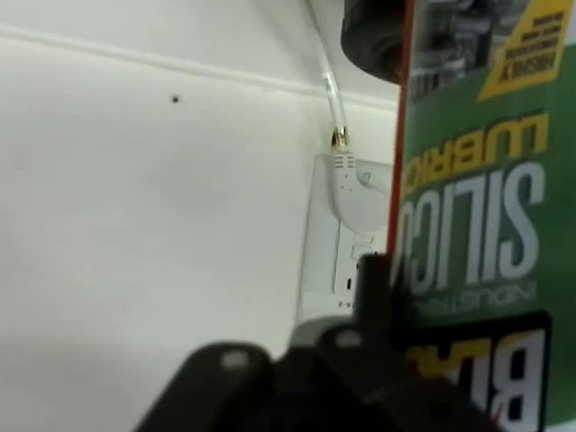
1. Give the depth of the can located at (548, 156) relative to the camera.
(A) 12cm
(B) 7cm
A
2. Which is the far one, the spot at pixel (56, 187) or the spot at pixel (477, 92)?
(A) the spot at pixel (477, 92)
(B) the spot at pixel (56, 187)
B
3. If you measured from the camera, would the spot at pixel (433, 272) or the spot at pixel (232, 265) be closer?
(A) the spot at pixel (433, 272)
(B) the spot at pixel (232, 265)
A
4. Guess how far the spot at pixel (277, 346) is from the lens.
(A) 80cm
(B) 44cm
B
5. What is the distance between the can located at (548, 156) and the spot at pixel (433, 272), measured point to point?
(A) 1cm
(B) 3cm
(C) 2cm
B
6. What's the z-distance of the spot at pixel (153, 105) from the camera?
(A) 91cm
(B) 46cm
B
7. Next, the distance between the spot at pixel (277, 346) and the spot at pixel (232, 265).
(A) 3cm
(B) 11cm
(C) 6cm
C
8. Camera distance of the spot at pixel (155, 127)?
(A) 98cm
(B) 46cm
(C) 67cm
B
